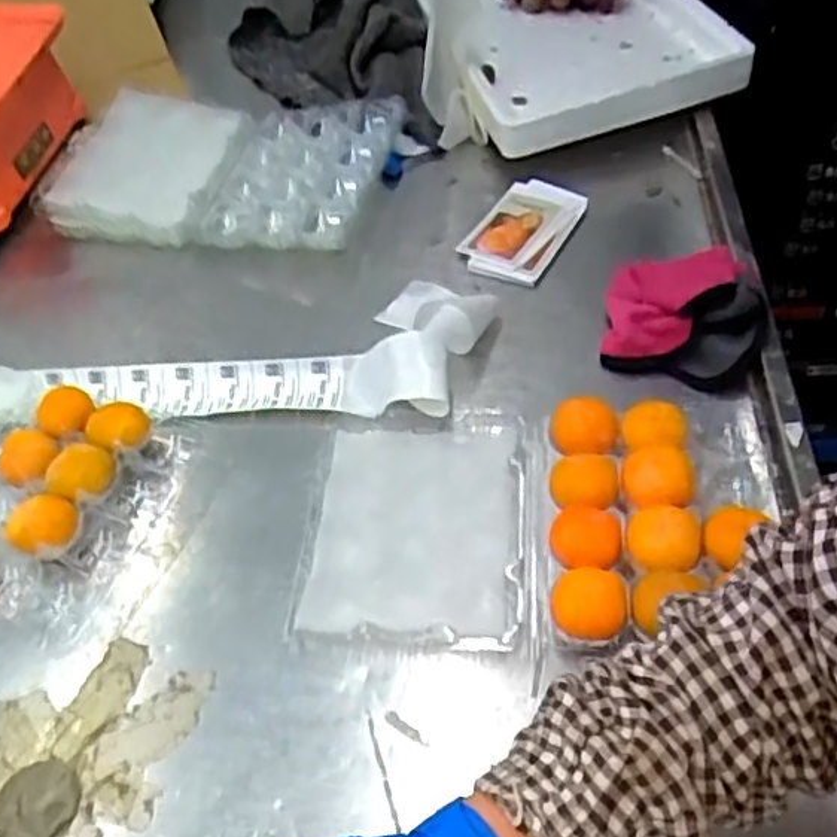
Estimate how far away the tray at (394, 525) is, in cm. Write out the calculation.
Edge pixels: (312, 538), (523, 537)
Actual size ≈ 16.6 cm
Size in pixels = √((523 - 312)² + (538 - 537)²) = 211 px
Focal length ≈ 860 px
Depth = focal length · actual size / size in pixels = 860 · 16.6 / 211 = 67.7 cm
